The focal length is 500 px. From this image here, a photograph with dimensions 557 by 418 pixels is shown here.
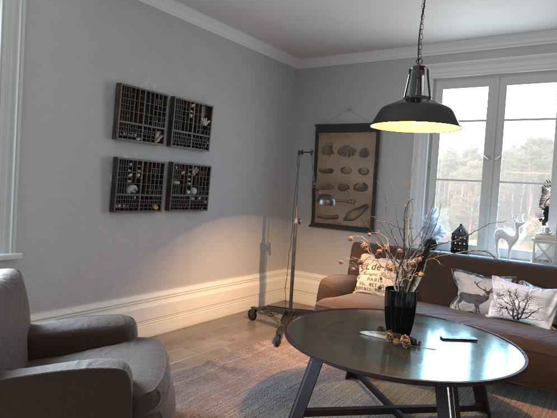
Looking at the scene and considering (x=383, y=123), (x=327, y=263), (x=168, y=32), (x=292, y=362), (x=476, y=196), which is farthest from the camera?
(x=327, y=263)

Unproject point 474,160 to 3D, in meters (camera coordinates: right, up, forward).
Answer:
(1.82, 0.45, 4.61)

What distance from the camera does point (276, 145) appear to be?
17.8ft

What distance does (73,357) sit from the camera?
242cm

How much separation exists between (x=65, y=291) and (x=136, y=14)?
212 cm

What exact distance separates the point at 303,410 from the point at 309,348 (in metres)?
0.38

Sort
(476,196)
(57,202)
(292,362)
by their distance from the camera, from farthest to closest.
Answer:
(476,196)
(292,362)
(57,202)

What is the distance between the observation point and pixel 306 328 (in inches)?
113

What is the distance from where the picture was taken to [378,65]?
510cm

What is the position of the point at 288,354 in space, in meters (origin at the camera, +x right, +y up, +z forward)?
(0.08, -1.10, 3.78)

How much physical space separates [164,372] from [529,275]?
288cm

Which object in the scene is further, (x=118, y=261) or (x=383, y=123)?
(x=118, y=261)

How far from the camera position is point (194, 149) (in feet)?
14.2

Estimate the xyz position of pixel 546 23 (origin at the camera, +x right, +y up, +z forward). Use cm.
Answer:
(217, 150, 400)

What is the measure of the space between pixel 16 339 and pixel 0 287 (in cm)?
24

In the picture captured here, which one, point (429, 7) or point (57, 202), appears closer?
point (57, 202)

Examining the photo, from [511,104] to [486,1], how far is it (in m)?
1.15

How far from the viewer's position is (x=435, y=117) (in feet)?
8.27

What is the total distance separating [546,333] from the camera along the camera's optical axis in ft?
10.6

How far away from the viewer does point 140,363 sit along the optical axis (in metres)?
2.26

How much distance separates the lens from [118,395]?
6.38 ft

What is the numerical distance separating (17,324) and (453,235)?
11.8 ft

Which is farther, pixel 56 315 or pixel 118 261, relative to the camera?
pixel 118 261
